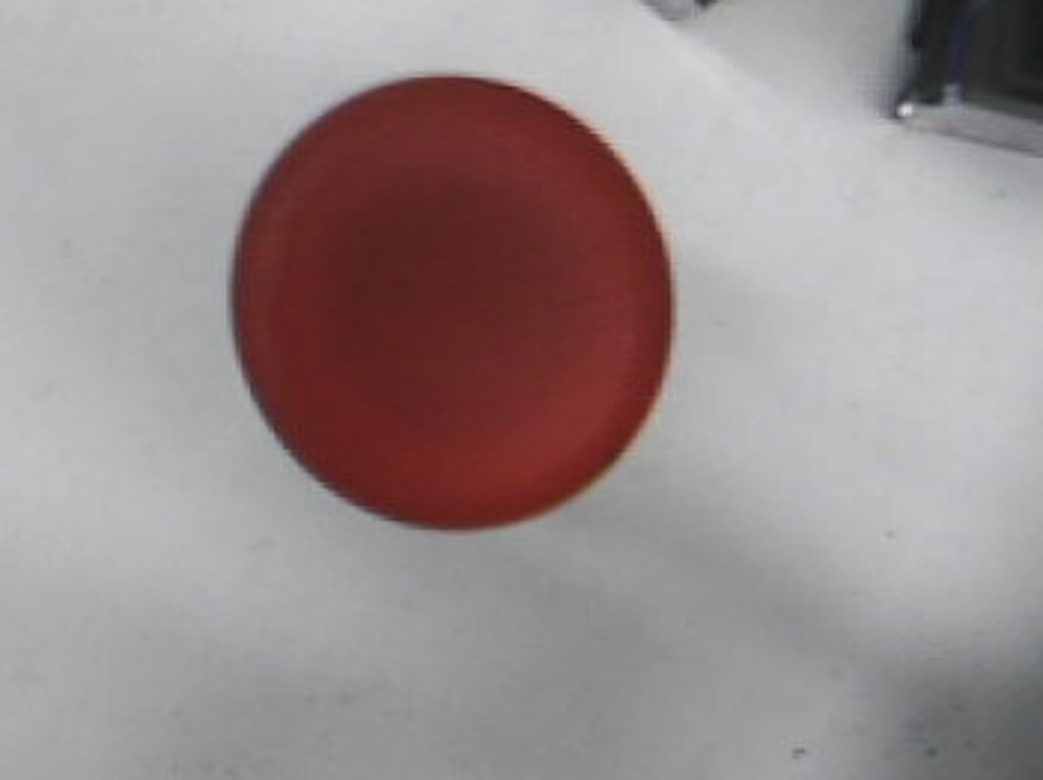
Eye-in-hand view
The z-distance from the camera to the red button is 5 inches.
